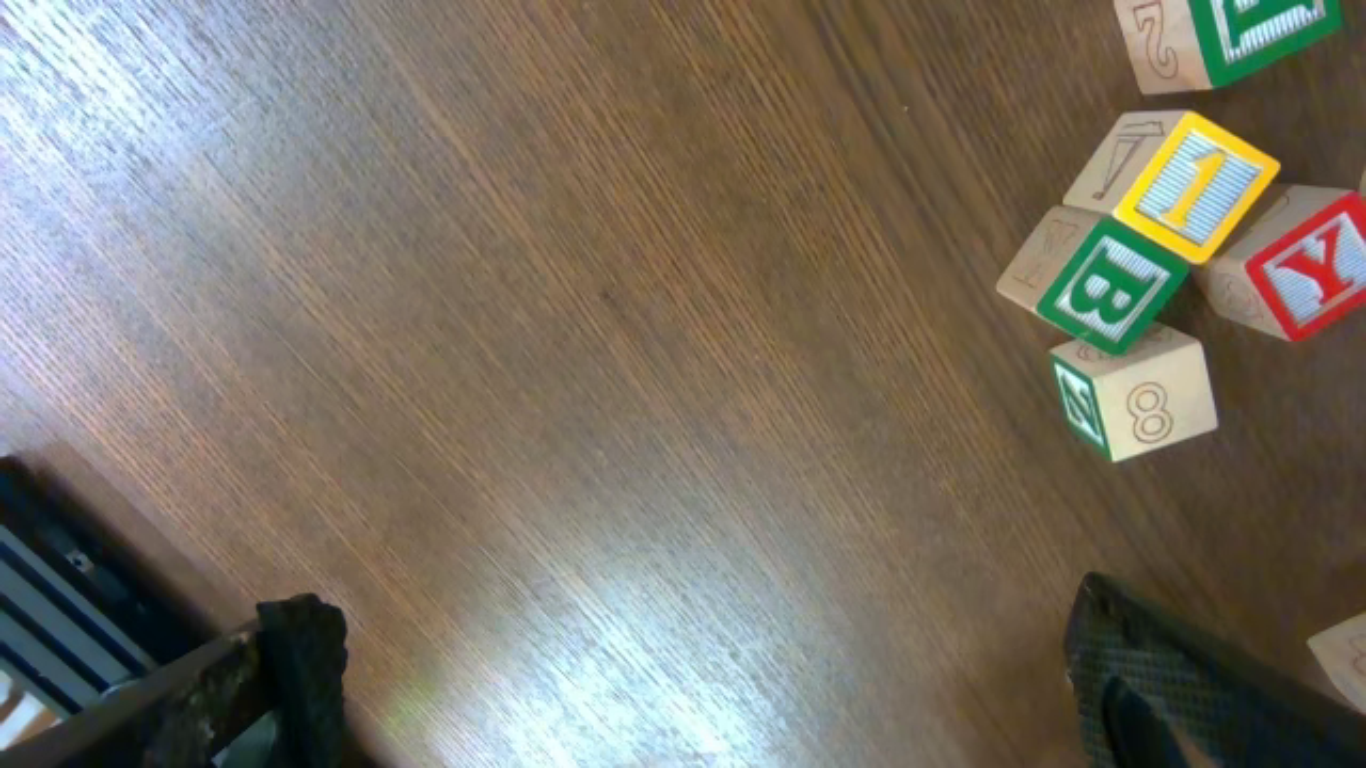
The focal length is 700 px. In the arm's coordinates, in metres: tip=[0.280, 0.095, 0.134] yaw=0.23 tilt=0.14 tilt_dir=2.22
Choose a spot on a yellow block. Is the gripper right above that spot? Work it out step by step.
Yellow block: pixel (1202, 182)
Going straight down, the gripper lands at: (706, 348)
Offset right in the picture ~ 0.128 m
Offset up in the picture ~ 0.057 m
Picture right, in the arm's axes = (cos(yaw), sin(yaw)) = (cos(0.23), sin(0.23)) = (0.974, 0.228)
Picture up, in the arm's axes = (-sin(yaw), cos(yaw)) = (-0.228, 0.974)
Move = offset right * picture right + offset up * picture up = 0.128 * (0.974, 0.228) + 0.057 * (-0.228, 0.974) = (0.112, 0.085) m
Goal = tip + move = (0.280, 0.095) + (0.112, 0.085) = (0.392, 0.180) m
Length of the move = sqrt(0.112**2 + 0.085**2) = 0.141 m
Lined up (within 0.02 m)? 0.141 >= 0.02, so no
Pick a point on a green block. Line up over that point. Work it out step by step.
Green block: pixel (1121, 276)
Going straight down, the gripper lands at: (706, 348)
Offset right in the picture ~ 0.114 m
Offset up in the picture ~ 0.033 m
Picture right, in the arm's axes = (cos(yaw), sin(yaw)) = (cos(0.23), sin(0.23)) = (0.974, 0.228)
Picture up, in the arm's axes = (-sin(yaw), cos(yaw)) = (-0.228, 0.974)
Move = offset right * picture right + offset up * picture up = 0.114 * (0.974, 0.228) + 0.033 * (-0.228, 0.974) = (0.104, 0.058) m
Goal = tip + move = (0.280, 0.095) + (0.104, 0.058) = (0.384, 0.153) m
Length of the move = sqrt(0.104**2 + 0.058**2) = 0.119 m
Lined up before moving (within 0.02 m)? 0.119 >= 0.02, so no
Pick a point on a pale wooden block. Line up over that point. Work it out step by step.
Pale wooden block: pixel (1136, 395)
Going straight down, the gripper lands at: (706, 348)
Offset right in the picture ~ 0.125 m
Offset up in the picture ~ -0.002 m
Picture right, in the arm's axes = (cos(yaw), sin(yaw)) = (cos(0.23), sin(0.23)) = (0.974, 0.228)
Picture up, in the arm's axes = (-sin(yaw), cos(yaw)) = (-0.228, 0.974)
Move = offset right * picture right + offset up * picture up = 0.125 * (0.974, 0.228) + (-0.002) * (-0.228, 0.974) = (0.122, 0.027) m
Goal = tip + move = (0.280, 0.095) + (0.122, 0.027) = (0.402, 0.122) m
Length of the move = sqrt(0.122**2 + 0.027**2) = 0.125 m
Lined up before moving (within 0.02 m)? 0.125 >= 0.02, so no
